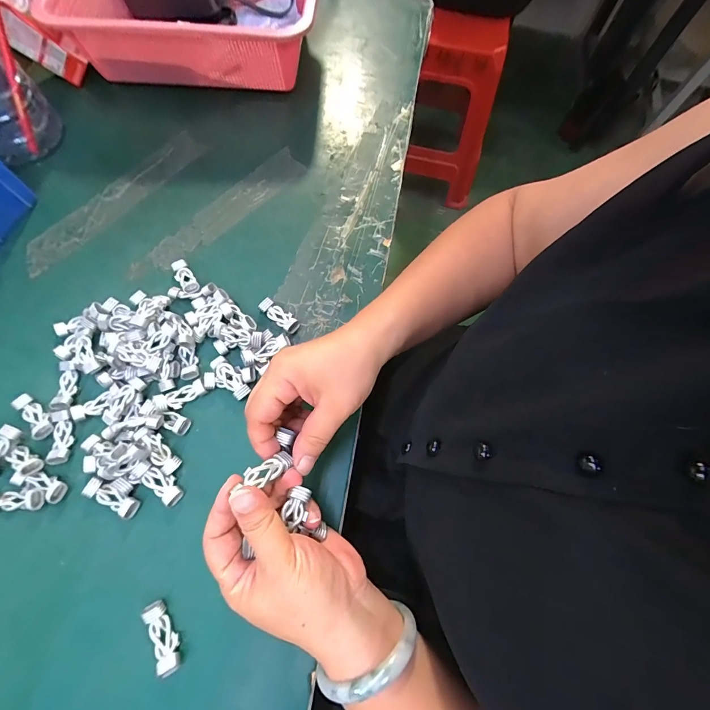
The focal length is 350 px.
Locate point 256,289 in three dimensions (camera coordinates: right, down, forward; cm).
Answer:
(-10.2, -6.8, 36.1)

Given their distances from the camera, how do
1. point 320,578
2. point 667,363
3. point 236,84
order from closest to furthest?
point 667,363, point 320,578, point 236,84

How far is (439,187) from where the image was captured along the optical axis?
1234 mm

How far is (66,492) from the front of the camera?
282 millimetres

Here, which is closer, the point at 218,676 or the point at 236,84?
the point at 218,676

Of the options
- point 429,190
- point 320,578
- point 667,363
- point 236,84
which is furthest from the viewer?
point 429,190

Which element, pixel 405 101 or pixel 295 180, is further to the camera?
pixel 405 101

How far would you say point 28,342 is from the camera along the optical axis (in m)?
0.327

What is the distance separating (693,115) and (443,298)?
0.179 m

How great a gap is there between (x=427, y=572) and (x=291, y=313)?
0.240 metres

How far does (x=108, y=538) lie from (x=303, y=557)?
0.178m

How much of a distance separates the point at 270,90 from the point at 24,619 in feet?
1.877

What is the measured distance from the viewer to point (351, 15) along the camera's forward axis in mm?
502

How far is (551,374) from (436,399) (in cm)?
8.6

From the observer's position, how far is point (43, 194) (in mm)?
410

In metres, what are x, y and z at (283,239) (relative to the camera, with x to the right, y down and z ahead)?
(-0.079, -0.126, 0.383)

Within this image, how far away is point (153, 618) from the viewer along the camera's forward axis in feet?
0.817

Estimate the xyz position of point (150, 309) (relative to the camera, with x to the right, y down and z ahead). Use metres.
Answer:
(-0.189, -0.042, 0.323)

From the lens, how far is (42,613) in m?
0.257

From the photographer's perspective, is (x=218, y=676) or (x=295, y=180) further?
(x=295, y=180)

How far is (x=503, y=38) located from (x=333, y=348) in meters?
1.161

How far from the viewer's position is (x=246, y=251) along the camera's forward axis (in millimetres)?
375

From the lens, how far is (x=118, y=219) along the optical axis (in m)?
0.379
